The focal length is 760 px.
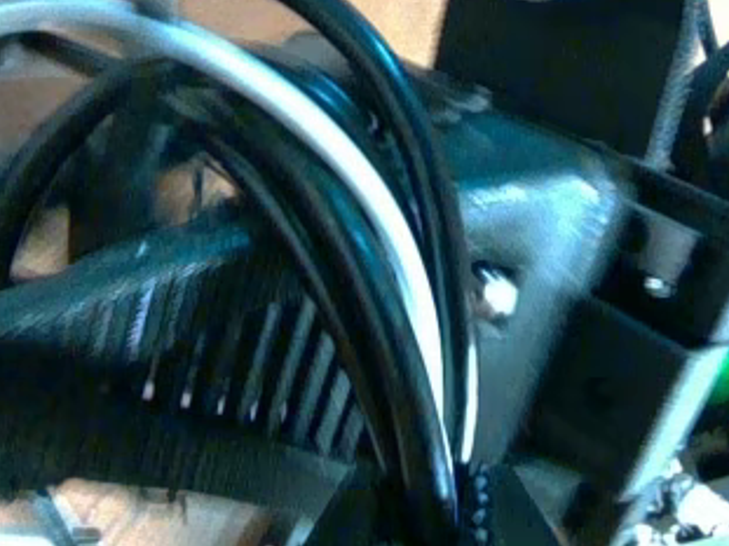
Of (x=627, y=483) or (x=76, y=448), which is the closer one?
(x=76, y=448)

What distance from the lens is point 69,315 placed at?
7.4 cm

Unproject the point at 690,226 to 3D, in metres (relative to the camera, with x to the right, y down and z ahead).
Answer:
(0.049, -0.007, 0.110)

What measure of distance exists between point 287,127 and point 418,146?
0.016 metres

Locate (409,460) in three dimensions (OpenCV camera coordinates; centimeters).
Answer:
(0.5, 2.1, 8.5)

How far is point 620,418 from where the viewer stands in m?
0.117

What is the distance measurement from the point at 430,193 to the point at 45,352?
1.79 inches

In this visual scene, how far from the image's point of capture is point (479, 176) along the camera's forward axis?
10.0 cm

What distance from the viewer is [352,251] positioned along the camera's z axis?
8.6cm

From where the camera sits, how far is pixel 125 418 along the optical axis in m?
0.076

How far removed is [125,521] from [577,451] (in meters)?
0.426

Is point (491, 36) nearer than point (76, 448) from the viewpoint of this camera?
No

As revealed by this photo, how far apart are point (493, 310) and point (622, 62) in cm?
5.7

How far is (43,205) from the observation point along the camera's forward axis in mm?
104

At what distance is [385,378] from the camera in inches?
3.34

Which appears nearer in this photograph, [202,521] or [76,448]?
[76,448]

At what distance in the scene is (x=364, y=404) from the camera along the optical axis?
3.39 inches

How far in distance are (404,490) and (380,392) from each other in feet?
0.037

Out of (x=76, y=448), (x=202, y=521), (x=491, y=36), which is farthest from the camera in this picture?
(x=202, y=521)

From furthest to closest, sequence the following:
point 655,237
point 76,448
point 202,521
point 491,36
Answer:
point 202,521, point 491,36, point 655,237, point 76,448

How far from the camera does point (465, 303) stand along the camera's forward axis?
9.3 cm

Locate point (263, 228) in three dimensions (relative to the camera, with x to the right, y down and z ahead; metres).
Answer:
(-0.011, -0.005, 0.089)
